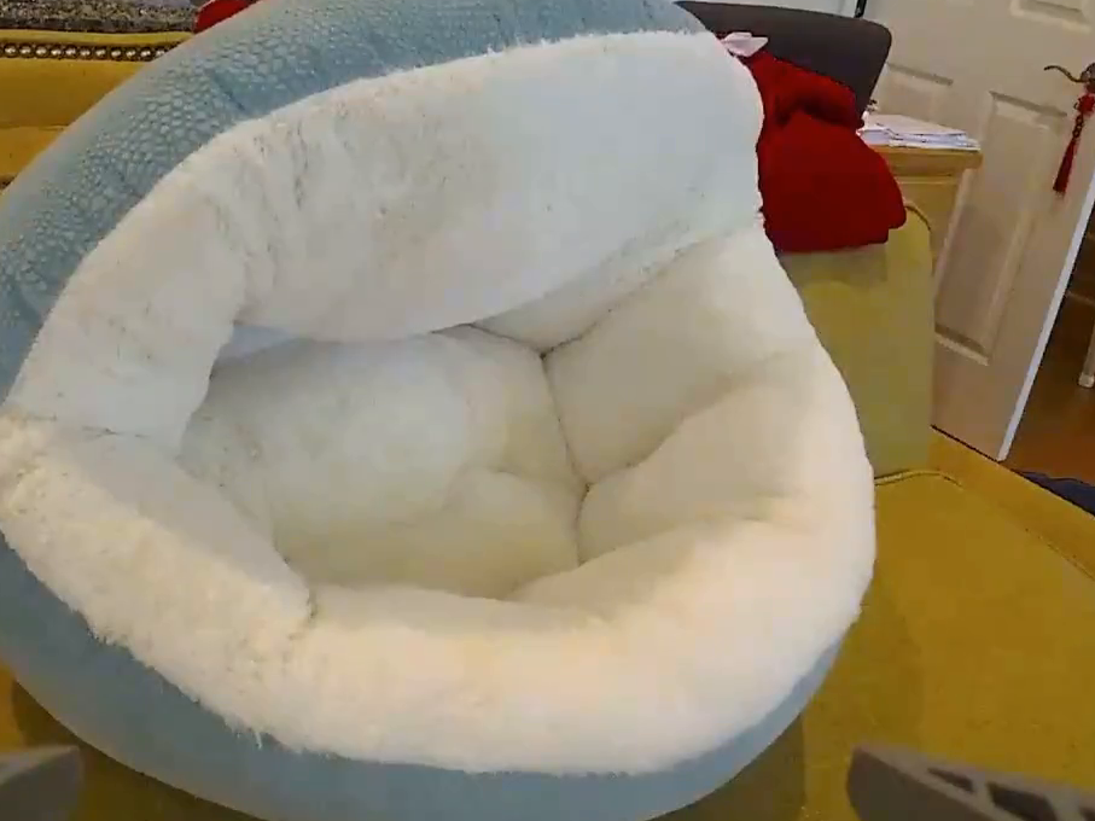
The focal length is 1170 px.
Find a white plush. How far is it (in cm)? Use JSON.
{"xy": [436, 430], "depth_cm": 63.6}
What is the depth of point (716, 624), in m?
0.485
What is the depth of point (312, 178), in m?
0.408
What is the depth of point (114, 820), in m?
0.493
